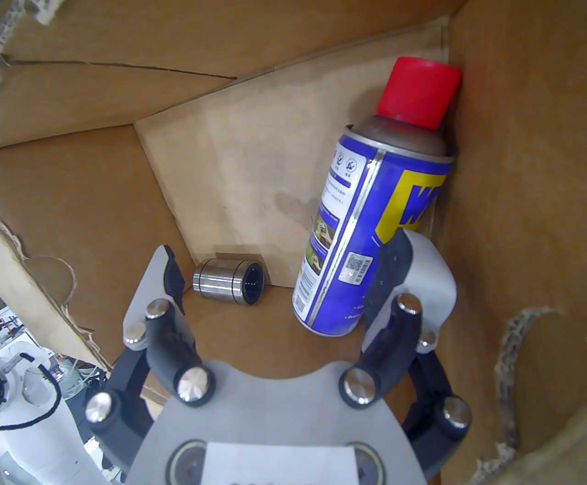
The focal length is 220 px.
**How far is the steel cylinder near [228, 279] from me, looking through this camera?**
Its depth is about 24.4 cm.

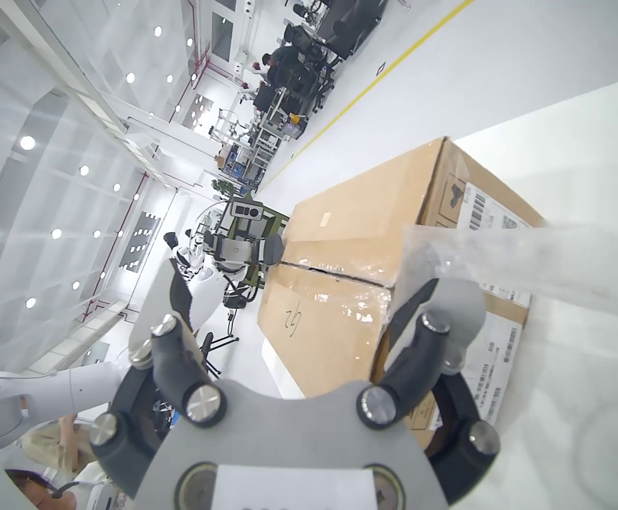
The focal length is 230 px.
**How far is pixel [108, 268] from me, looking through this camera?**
Its depth is about 629.1 cm.

